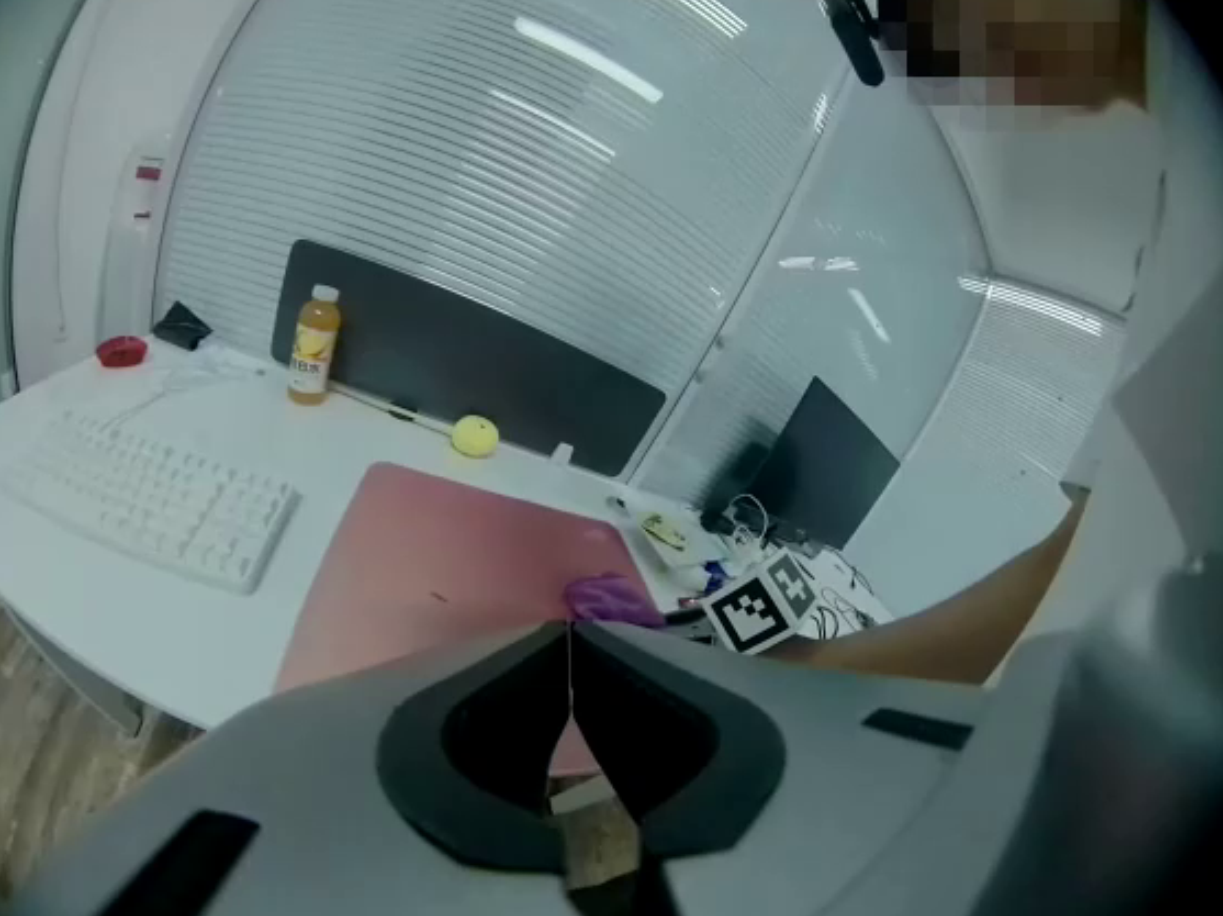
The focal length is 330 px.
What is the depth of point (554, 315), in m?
0.614
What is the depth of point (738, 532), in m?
0.775
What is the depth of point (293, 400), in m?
0.461
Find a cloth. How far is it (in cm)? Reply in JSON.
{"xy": [609, 598], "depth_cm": 39.2}
